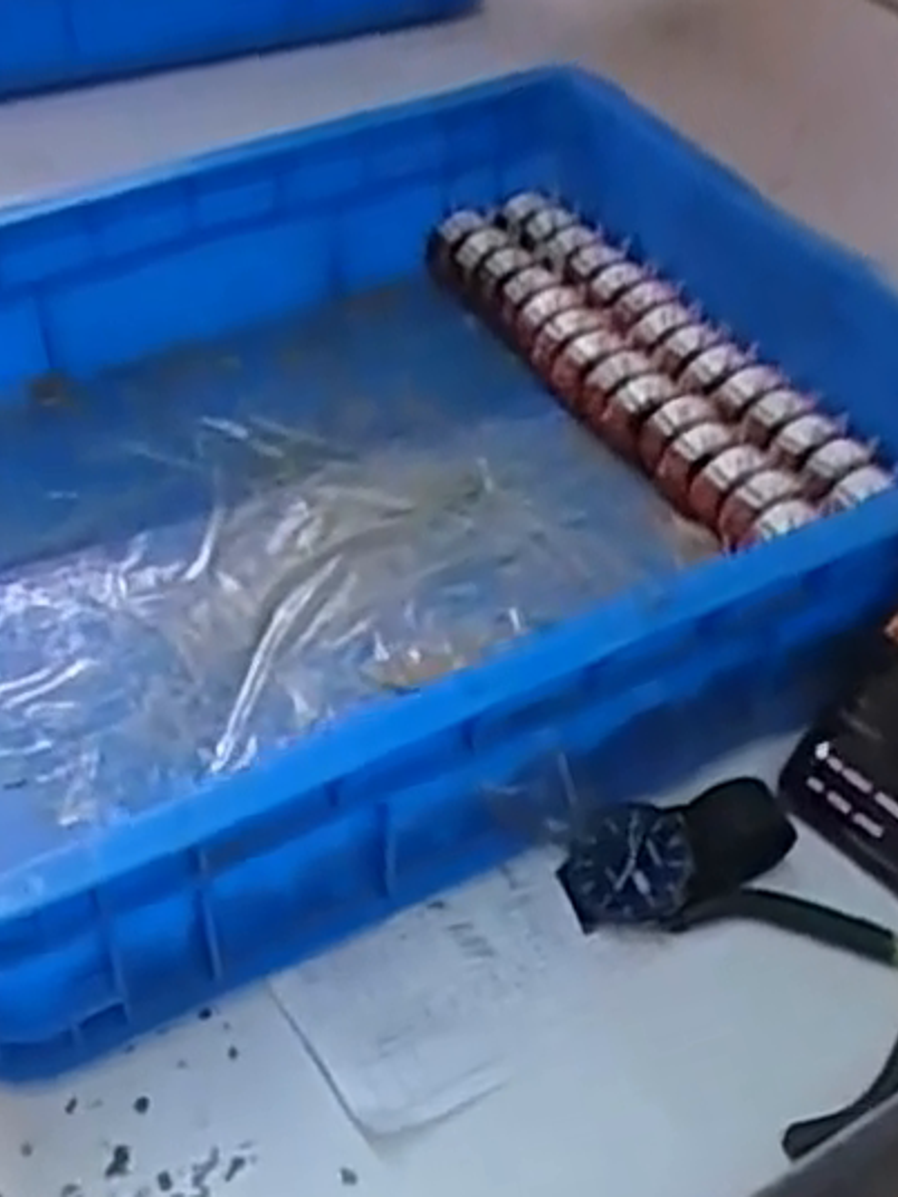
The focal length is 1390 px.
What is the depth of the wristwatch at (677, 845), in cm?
45.3
